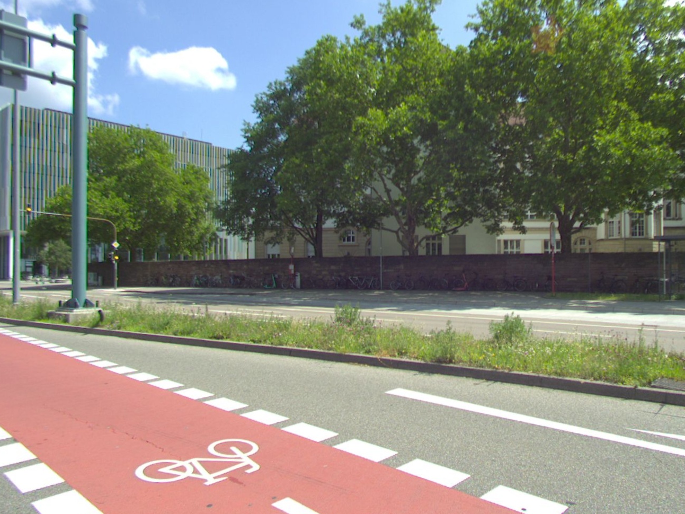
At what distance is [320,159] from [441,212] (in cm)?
1159

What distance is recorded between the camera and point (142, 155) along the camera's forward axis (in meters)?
56.1

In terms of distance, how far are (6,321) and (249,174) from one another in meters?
22.8

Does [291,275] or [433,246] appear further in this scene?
[433,246]

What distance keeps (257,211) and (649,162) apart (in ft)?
79.7

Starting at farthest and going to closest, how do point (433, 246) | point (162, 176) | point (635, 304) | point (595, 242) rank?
point (595, 242)
point (162, 176)
point (433, 246)
point (635, 304)

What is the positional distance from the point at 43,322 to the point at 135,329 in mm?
3848

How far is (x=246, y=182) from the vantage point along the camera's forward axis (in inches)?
1421

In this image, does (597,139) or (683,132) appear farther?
(683,132)

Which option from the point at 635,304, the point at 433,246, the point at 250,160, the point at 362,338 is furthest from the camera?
the point at 433,246

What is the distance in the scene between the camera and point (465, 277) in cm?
3198

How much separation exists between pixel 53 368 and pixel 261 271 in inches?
1323

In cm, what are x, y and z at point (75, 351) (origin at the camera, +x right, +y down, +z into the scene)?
(-452, 157, 957)

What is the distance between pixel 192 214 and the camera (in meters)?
56.5

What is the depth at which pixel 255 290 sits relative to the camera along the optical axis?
1641 inches

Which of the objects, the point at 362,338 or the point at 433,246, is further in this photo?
the point at 433,246

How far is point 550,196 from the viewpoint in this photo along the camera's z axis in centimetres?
2429

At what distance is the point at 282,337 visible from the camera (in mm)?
9406

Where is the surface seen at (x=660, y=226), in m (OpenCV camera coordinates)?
(33.68, -3.13, 52.78)

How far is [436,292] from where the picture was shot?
3215cm

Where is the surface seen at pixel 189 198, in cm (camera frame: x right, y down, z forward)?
(-1524, -569, 5532)

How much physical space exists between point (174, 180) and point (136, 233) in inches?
434

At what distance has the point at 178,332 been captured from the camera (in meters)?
10.6
